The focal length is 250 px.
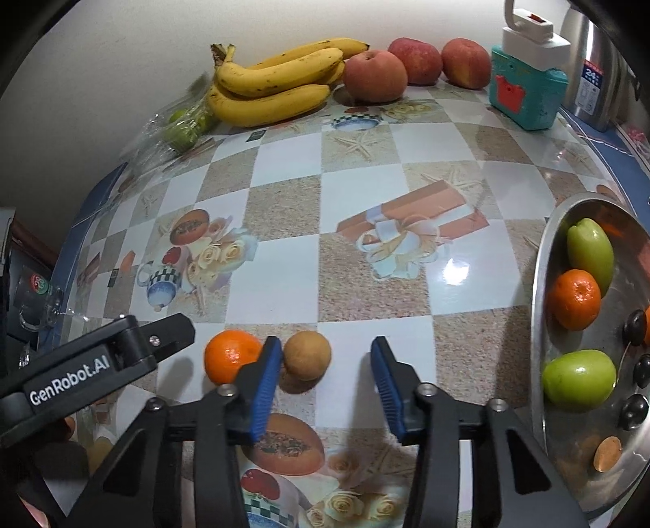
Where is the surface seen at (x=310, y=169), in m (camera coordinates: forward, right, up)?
(0.199, -0.011, 0.095)

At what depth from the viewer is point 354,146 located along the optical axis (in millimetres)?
199

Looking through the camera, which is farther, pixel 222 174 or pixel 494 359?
pixel 222 174

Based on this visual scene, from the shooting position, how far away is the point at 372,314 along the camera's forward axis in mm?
140

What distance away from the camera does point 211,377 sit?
0.117 metres

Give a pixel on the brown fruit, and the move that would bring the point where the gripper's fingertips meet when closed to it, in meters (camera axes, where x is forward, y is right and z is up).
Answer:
(306,355), offset (-0.010, -0.009, -0.001)

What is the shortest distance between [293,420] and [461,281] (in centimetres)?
12.8

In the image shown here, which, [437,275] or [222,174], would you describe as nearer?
[437,275]

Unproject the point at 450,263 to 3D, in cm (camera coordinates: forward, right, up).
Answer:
(14.0, 7.8, 1.0)

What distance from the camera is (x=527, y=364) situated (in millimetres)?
103

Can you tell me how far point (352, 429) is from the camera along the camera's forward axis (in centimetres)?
11.7

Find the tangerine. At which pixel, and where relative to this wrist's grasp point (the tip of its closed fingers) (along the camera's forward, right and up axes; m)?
[230,358], offset (-0.013, -0.049, -0.004)

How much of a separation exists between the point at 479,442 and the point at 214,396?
9.0 centimetres

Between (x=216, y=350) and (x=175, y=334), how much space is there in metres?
0.024

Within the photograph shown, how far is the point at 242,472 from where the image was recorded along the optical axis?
0.380 feet

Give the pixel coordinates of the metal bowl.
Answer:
(540, 284)

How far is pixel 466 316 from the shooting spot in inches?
4.93

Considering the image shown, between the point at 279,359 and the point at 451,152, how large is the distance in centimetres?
20.4

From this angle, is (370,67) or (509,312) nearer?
(509,312)

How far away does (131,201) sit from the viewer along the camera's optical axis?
28.1 cm
